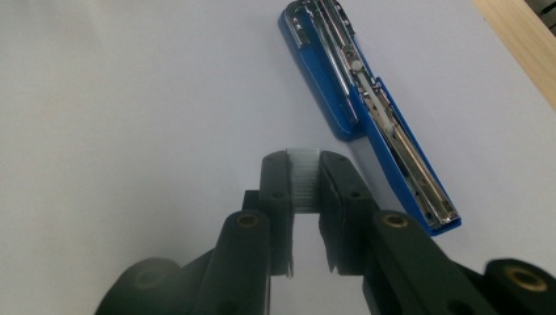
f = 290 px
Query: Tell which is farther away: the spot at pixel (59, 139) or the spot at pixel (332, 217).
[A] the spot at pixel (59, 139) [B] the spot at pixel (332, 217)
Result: A
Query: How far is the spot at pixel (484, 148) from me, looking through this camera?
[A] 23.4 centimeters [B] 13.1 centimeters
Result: A
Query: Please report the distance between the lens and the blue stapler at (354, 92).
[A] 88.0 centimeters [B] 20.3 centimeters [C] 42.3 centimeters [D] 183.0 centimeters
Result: B
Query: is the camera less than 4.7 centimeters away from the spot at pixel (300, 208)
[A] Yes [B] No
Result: B
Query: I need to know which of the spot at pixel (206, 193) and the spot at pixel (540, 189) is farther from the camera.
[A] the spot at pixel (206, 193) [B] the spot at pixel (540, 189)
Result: B
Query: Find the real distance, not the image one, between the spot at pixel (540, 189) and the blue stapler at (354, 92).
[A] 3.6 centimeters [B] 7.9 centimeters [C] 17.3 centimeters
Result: C
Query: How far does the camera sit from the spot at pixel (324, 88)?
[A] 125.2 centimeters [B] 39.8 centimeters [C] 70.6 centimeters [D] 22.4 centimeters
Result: D
